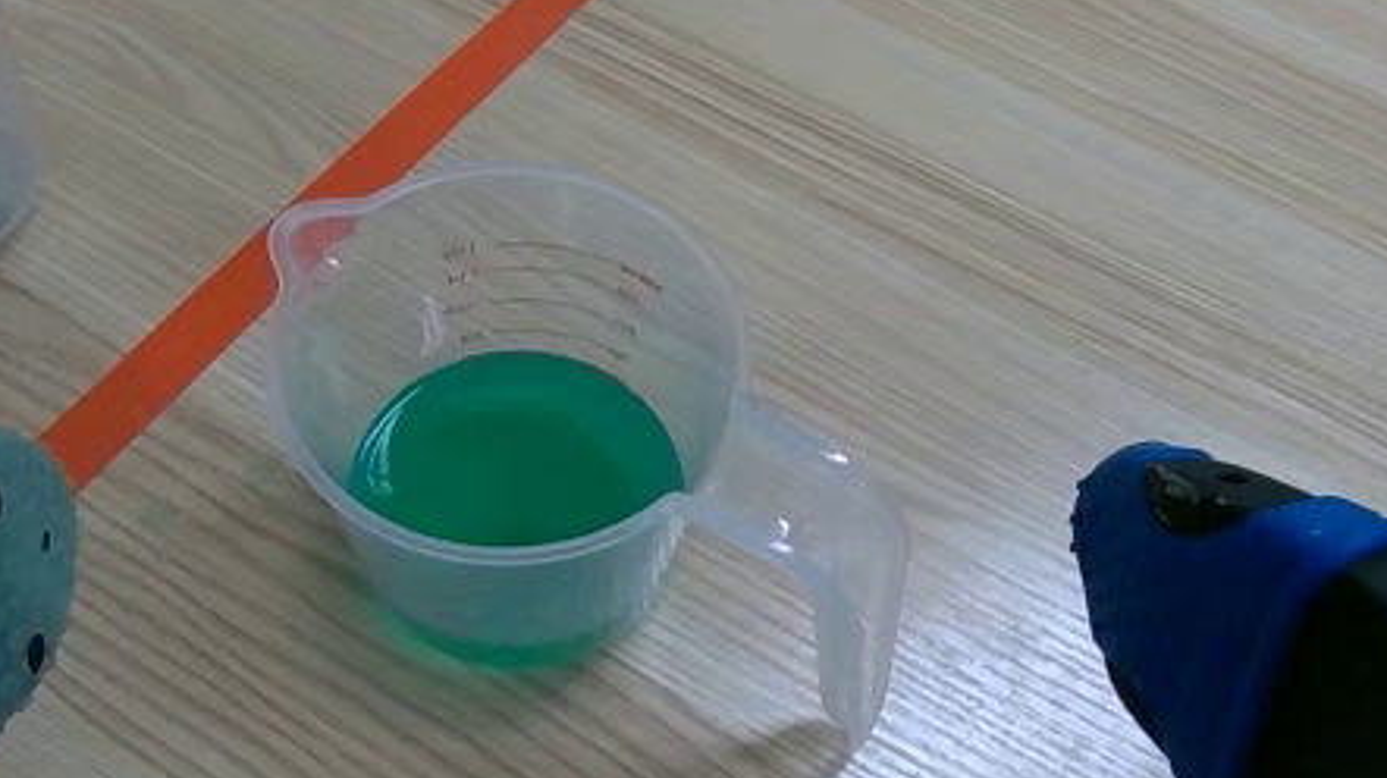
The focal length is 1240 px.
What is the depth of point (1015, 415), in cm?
33.9
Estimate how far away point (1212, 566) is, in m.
0.094
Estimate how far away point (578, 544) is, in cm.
22.5
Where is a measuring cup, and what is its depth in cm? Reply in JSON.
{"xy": [440, 271], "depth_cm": 26.7}
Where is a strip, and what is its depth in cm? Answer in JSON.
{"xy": [92, 431], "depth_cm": 30.9}
